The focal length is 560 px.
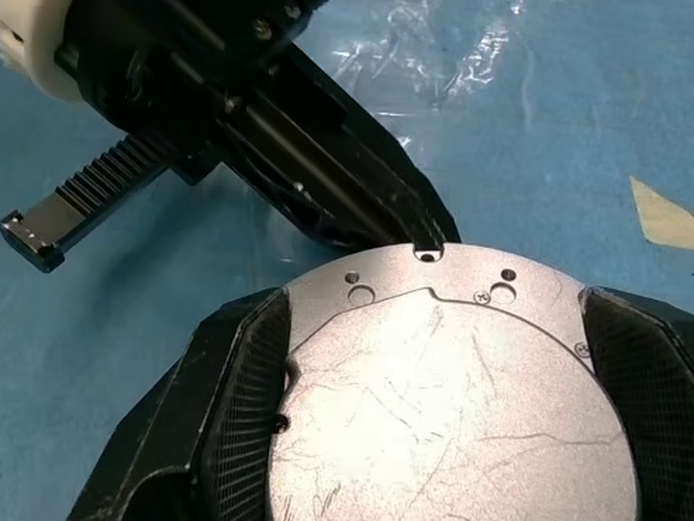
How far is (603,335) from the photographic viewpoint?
93mm

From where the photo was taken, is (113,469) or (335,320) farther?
(335,320)

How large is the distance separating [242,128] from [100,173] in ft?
0.114

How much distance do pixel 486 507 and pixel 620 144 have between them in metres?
0.163

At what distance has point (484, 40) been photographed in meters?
0.232

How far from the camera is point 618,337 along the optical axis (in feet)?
0.290

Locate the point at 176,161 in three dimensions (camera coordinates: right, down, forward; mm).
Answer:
(-42, -25, 140)

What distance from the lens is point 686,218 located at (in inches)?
6.87

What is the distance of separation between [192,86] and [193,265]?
0.054 m

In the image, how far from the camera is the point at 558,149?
0.192m

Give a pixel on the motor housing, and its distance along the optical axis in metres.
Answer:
[452,438], 0.081 metres

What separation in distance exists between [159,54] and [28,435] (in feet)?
0.291

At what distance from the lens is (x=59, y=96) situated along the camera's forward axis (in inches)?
5.34

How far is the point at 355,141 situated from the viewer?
5.20 inches

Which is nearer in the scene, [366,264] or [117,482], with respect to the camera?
[117,482]

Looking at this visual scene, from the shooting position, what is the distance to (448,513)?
0.245 ft

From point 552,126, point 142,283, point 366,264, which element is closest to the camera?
point 366,264

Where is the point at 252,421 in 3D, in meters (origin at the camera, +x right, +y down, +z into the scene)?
(-0.013, 0.023, 0.079)
